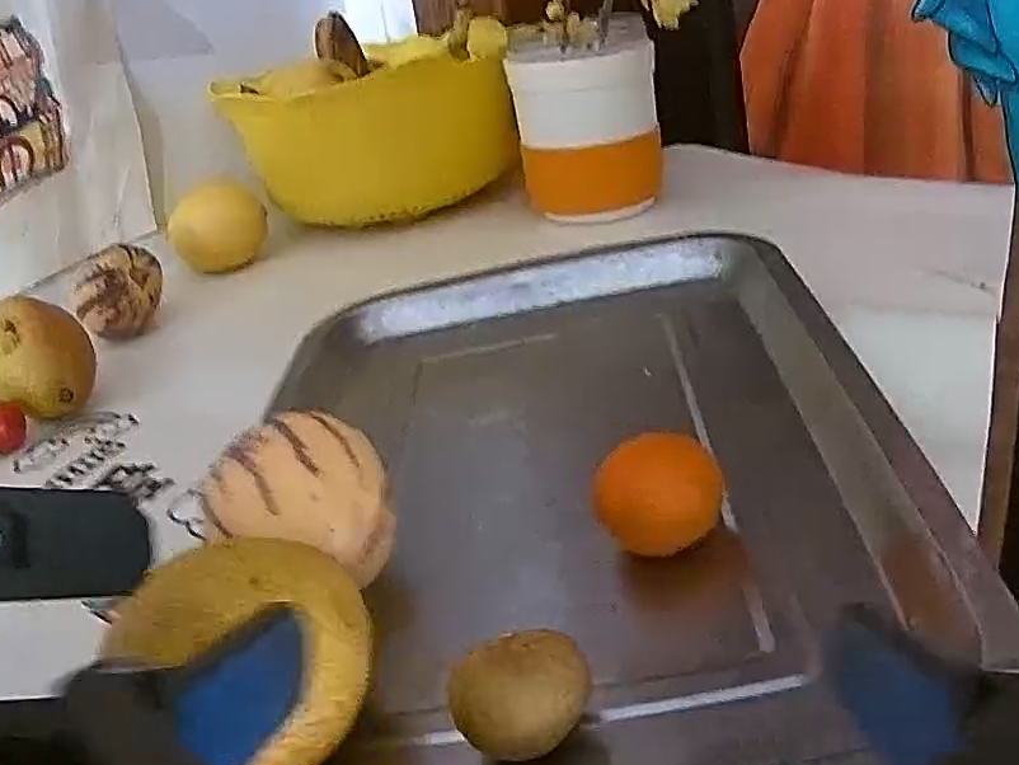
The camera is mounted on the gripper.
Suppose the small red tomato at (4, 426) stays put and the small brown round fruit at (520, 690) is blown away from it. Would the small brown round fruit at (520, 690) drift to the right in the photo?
yes
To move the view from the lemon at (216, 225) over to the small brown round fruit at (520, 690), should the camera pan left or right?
right
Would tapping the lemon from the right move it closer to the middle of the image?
no
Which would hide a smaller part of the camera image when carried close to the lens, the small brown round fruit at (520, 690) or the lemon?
the small brown round fruit
